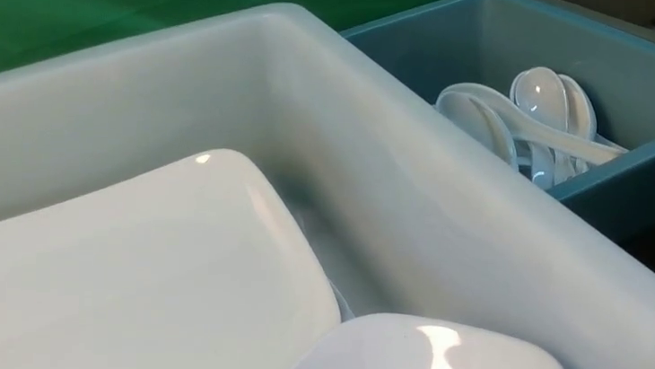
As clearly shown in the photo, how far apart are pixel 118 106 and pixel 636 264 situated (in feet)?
1.243

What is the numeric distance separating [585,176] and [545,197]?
0.417ft

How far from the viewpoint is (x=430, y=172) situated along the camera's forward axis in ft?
1.301

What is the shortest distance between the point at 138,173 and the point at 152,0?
12.9cm

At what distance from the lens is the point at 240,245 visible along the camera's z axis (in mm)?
499

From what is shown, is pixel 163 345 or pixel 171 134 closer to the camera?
pixel 163 345

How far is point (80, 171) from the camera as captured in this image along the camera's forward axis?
0.570 meters

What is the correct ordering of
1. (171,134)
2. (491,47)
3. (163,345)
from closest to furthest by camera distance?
1. (163,345)
2. (171,134)
3. (491,47)

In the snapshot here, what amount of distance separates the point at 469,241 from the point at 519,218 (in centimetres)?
4.5

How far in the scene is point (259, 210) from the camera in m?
0.512

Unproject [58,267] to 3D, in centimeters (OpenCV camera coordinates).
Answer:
(-15.9, 4.9, 51.4)

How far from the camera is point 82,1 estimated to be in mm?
588

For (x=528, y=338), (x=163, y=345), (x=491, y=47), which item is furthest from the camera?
(x=491, y=47)

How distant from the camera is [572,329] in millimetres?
311

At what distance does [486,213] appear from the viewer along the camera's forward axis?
13.84 inches

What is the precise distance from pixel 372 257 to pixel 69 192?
214 mm

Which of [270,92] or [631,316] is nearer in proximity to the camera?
[631,316]

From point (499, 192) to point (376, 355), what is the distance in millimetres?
88

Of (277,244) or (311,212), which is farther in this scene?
(311,212)

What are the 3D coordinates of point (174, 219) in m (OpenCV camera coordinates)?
(-0.096, 0.022, 0.531)

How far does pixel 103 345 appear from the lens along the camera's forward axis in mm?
459

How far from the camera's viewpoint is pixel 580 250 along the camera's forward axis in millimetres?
305

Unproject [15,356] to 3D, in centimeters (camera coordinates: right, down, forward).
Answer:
(-16.4, 9.1, 46.2)
